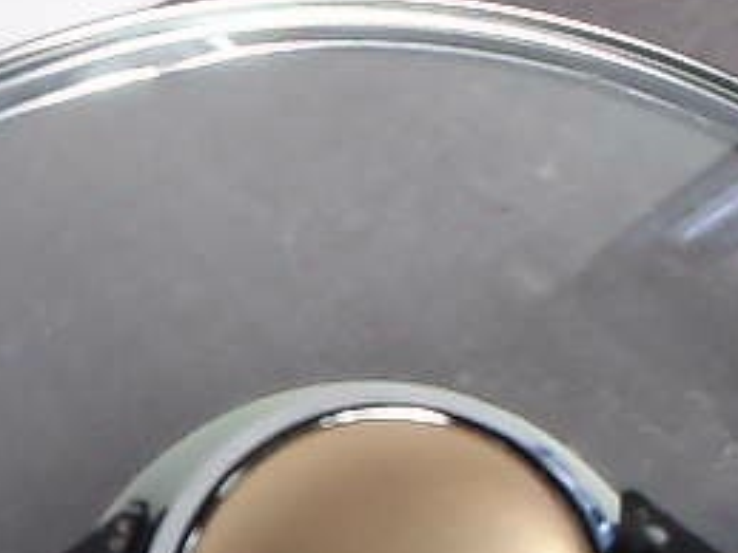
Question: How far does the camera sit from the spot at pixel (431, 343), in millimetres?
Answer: Around 628 mm.

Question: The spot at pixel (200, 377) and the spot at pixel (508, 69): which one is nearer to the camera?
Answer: The spot at pixel (508, 69) is closer to the camera.

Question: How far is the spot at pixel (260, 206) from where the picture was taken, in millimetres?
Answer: It's roughly 701 mm from the lens.

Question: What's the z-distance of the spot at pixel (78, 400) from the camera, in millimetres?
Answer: 616 mm, roughly.

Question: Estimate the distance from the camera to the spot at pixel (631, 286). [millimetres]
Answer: About 652 mm from the camera.

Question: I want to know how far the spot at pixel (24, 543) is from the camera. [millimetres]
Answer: 576 mm from the camera.

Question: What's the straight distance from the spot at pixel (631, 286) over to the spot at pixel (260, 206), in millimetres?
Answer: My estimate is 202 mm.

